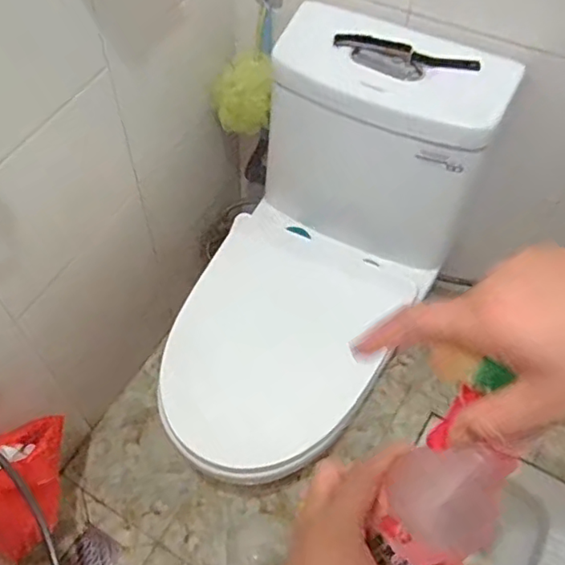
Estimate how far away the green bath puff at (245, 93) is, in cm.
107.0
